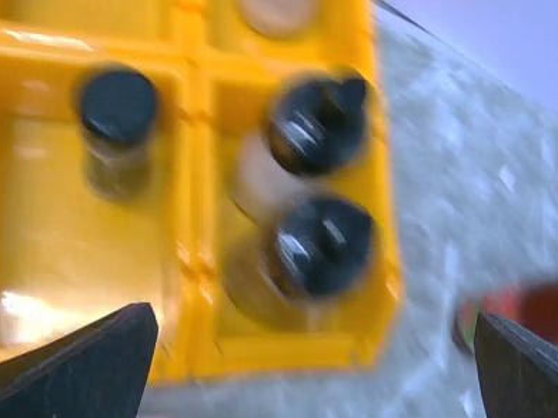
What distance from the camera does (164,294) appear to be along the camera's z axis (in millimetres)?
352

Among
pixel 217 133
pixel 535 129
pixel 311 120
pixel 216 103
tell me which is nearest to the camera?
pixel 311 120

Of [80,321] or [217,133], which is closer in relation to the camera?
[80,321]

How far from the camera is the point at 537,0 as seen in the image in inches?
16.90

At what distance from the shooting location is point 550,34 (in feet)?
1.484

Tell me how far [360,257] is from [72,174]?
0.651 ft

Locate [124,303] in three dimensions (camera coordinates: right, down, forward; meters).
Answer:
(-0.096, 0.060, 0.357)

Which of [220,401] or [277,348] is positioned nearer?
[277,348]

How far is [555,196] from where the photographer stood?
487 mm

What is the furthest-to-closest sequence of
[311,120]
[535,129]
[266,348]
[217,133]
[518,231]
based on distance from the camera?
[535,129], [518,231], [217,133], [266,348], [311,120]

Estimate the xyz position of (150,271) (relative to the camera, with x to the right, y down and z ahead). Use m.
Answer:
(-0.082, 0.041, 0.367)

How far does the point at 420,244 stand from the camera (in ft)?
1.421

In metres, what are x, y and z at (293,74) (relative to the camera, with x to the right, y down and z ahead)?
(0.010, -0.082, 0.353)

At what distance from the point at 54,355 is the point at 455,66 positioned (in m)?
0.464

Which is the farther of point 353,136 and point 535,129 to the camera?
point 535,129

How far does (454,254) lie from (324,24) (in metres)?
0.208

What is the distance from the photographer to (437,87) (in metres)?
0.483

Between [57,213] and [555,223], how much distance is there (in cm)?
40.1

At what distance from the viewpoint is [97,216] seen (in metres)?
0.370

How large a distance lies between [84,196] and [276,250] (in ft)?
0.500

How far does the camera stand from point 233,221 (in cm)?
39.0

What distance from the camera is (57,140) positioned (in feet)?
1.238

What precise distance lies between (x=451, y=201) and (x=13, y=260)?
1.052 ft
